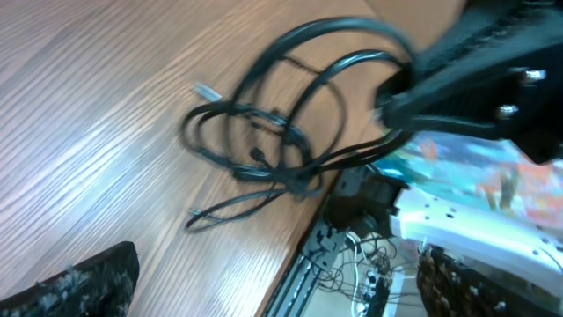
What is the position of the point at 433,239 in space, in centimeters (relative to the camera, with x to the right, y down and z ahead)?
(19.6, 10.5, 36.9)

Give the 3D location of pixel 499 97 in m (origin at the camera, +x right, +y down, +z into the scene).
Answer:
(0.105, -0.030, 0.137)

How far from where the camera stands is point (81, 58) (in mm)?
401

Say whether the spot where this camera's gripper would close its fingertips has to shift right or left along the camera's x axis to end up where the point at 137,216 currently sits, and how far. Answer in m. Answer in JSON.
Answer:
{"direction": "left", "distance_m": 0.201}

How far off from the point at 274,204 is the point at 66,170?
0.31 meters

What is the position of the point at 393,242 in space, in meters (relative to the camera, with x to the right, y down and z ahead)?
(0.705, 0.530, 1.806)

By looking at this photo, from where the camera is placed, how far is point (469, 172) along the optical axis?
105.8cm

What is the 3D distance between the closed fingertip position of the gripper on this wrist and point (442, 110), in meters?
0.11

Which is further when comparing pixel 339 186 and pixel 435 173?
pixel 435 173

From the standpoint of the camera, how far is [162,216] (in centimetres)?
41.2

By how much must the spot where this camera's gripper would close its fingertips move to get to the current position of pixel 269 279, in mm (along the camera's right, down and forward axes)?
(-20, 166, 378)

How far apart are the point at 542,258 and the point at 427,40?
640 mm

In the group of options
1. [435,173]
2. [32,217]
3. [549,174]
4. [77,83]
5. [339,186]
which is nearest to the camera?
[32,217]

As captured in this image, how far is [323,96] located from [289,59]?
105mm

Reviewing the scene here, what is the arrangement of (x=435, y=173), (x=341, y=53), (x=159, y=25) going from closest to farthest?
1. (x=159, y=25)
2. (x=341, y=53)
3. (x=435, y=173)

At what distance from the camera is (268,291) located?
469mm

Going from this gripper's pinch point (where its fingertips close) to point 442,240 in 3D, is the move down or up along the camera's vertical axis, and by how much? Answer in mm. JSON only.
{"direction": "down", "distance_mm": 71}

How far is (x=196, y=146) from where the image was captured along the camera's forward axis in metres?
0.45

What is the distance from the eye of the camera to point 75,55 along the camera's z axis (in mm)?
398

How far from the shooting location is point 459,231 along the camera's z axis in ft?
1.13

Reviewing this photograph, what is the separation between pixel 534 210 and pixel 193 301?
121.7 centimetres

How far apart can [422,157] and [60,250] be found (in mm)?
1138

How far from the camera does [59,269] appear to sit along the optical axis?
0.34 m

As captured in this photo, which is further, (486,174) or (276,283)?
(486,174)

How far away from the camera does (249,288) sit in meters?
0.45

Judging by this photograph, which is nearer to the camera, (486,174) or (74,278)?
(74,278)

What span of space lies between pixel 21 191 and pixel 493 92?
1.533ft
